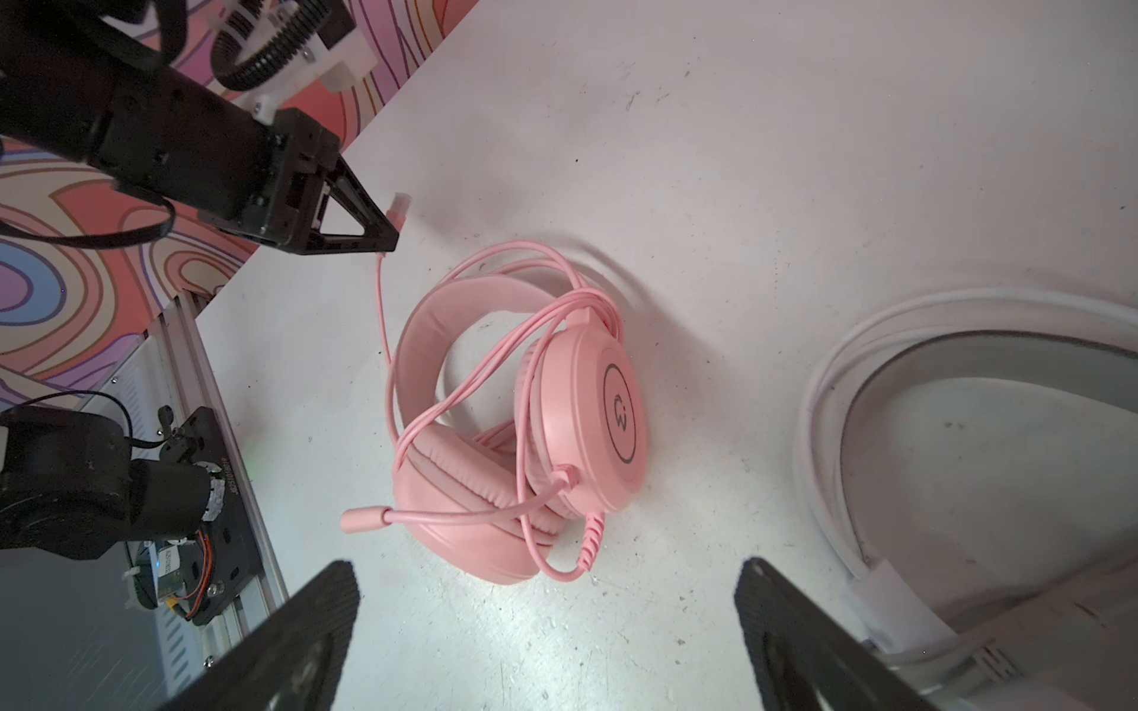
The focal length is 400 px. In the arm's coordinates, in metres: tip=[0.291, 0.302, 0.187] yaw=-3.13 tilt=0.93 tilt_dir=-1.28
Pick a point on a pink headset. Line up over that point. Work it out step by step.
Pink headset: pixel (452, 482)
Where the gripper would land: (639, 555)
Gap right in the picture ≈ -0.074 m
Gap up in the picture ≈ 0.032 m
Picture right, in the arm's axes = (cos(yaw), sin(yaw)) = (cos(-3.13), sin(-3.13)) = (-1.000, -0.012)
Picture up, in the arm's axes = (-sin(yaw), cos(yaw)) = (0.012, -1.000)
Move = gap right × picture right + gap up × picture up = -0.074 × (-1.000, -0.012) + 0.032 × (0.012, -1.000) = (0.074, -0.031) m
New position = tip + move = (0.291, 0.302) + (0.074, -0.031) = (0.365, 0.271) m
Length of the move = √(0.074² + (-0.031)²) = 0.080 m
Lined up to begin with (within 0.02 m)? 0.080 ≥ 0.02, so no
